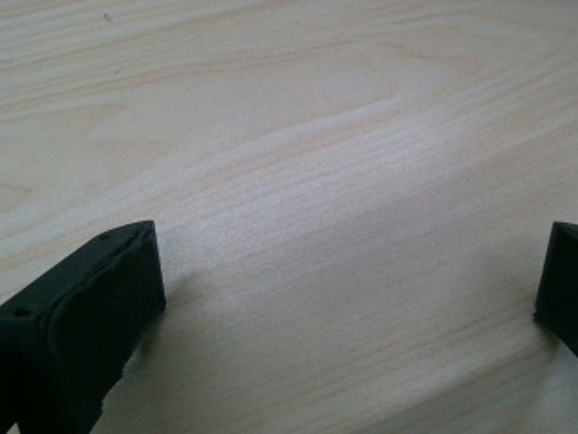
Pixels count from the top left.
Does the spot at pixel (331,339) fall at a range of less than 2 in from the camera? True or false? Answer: false
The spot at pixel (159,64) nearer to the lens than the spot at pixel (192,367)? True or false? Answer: false
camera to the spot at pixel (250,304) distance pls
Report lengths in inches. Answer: 3.9 in
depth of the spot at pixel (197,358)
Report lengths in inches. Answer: 3.7 in
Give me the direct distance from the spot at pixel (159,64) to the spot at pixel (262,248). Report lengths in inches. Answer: 3.1 in
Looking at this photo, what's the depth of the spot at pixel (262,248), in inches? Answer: 4.1 in
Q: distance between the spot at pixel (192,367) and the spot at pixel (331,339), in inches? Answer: 1.3 in
